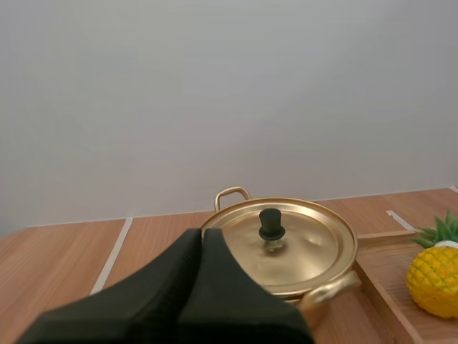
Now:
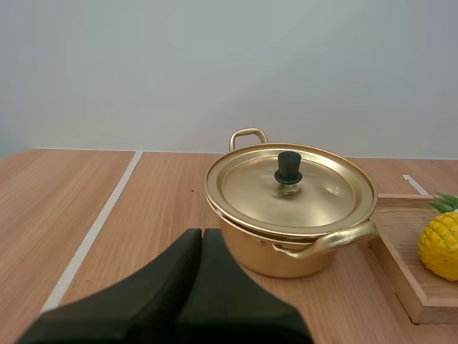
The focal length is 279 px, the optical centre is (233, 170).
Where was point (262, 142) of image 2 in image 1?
[246, 198]
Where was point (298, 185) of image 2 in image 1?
[282, 240]
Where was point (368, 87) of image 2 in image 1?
[338, 134]
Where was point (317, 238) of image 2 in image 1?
[304, 294]
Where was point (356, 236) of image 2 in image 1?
[339, 288]
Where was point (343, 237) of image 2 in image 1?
[327, 291]
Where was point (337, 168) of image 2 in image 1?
[318, 216]
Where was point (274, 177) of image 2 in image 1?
[258, 234]
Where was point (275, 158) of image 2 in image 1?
[258, 215]
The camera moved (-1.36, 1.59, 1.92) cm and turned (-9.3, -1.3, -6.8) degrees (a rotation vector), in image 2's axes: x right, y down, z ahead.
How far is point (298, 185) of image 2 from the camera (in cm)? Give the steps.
Match in image 1: (282, 240)
Lens distortion: small
Without the rotation = (282, 240) rotated by (9.3, 1.3, 6.8) degrees = (281, 199)
Disparity in x = 281 - 298 = -17 px
Pixels from centre = 281 - 233 = 48 px
Depth = (focal length * move right - pixels from centre * move ahead) / disparity = (279 * (-1.36) - 48 * 1.92) / (-17) = (-379.44 - 92.16) / (-17) = -471.6 / (-17) = 27.7 cm
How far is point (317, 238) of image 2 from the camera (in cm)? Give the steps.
Match in image 1: (304, 294)
Lens distortion: small
Without the rotation = (304, 294) rotated by (9.3, 1.3, 6.8) degrees = (295, 251)
Disparity in x = 295 - 317 = -22 px
Pixels from centre = 295 - 233 = 62 px
Depth = (focal length * move right - pixels from centre * move ahead) / disparity = (279 * (-1.36) - 62 * 1.92) / (-22) = (-379.44 - 119.04) / (-22) = -498.48 / (-22) = 22.7 cm
